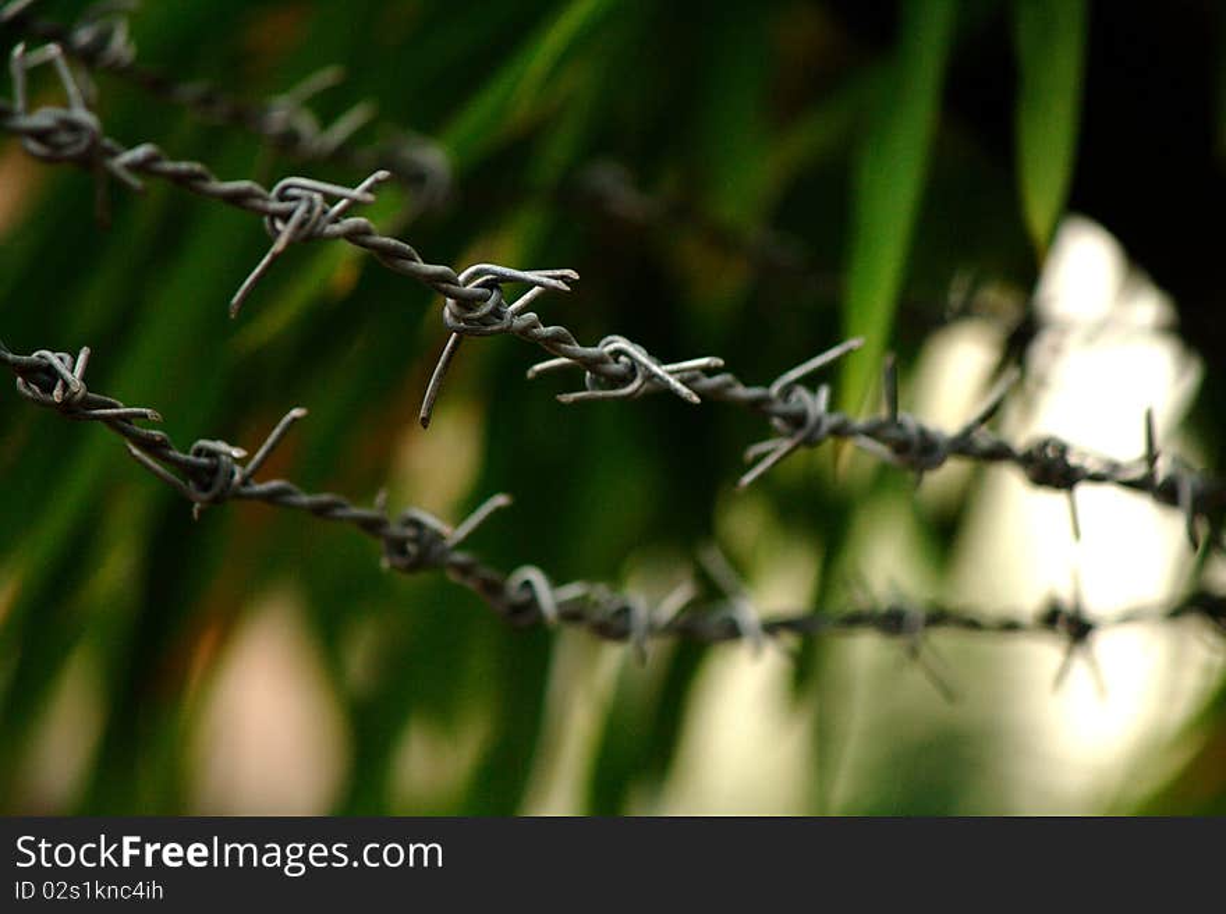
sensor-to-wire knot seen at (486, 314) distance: 13 in
